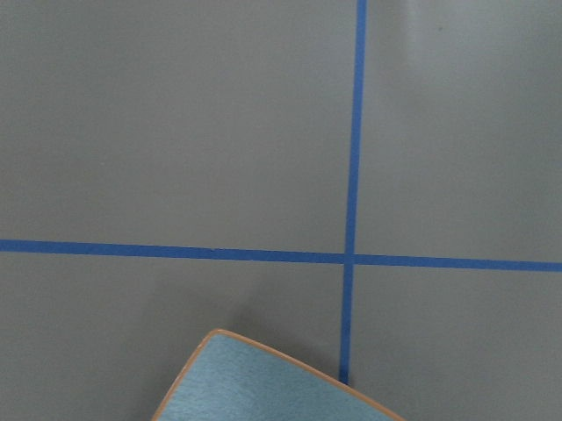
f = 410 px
Guess how far the surface at (342, 199) is from the lens. (in mm) 408 millimetres
What depth would a depth sensor at the camera report for the surface at (68, 84), in mm? 363 millimetres
Can you tell me whether the surface at (225, 301) or the surface at (270, 353) is closer to the camera? The surface at (270, 353)
At what distance from the camera does the surface at (193, 377) appear, in mm? 314 millimetres
Compute the norm of the vector from the surface at (225, 301) to the surface at (342, 199). (in mm) 151 millimetres
Find the depth of the surface at (390, 146). (in mm) 421 millimetres
Tell me how far into the scene the surface at (104, 17) sits, measured from the camera. (in mm) 372 millimetres
